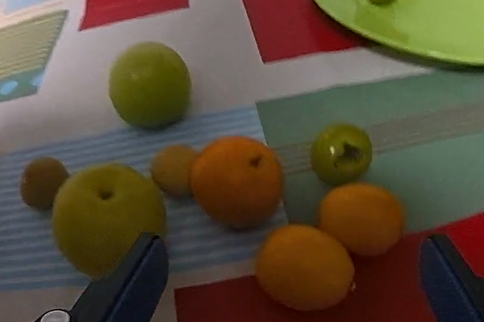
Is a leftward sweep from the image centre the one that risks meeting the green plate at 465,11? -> no
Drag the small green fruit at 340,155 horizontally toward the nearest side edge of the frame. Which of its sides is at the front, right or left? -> right
